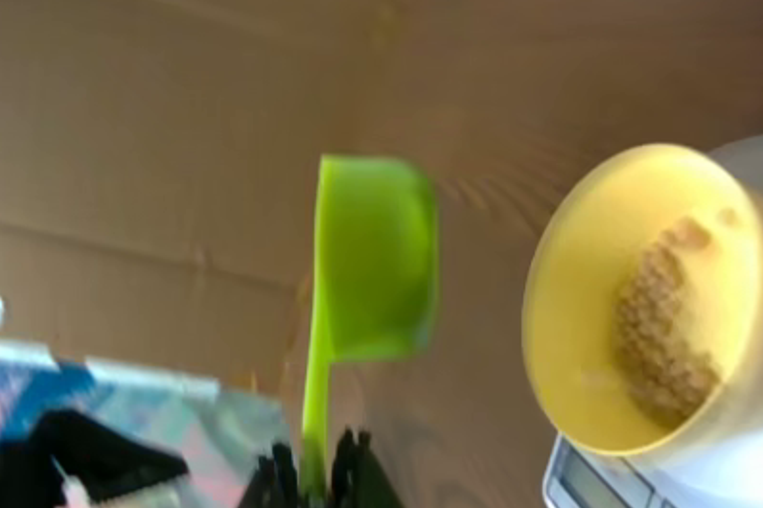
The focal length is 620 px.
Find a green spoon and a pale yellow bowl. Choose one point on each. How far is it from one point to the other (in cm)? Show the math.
Green spoon: at (374, 232), depth: about 10.9 cm
Pale yellow bowl: at (660, 183), depth: about 25.1 cm
Offset in the image plane: about 13.7 cm
Depth offset = 25.1 - 10.9 = 14.2 cm
Straight-line distance = sqrt(offset in the image plane^2 + depth offset^2) = sqrt(13.7^2 + 14.2^2) = 19.7 cm
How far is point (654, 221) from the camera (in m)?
0.271
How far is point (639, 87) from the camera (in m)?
0.372
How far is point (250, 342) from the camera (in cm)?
110.1
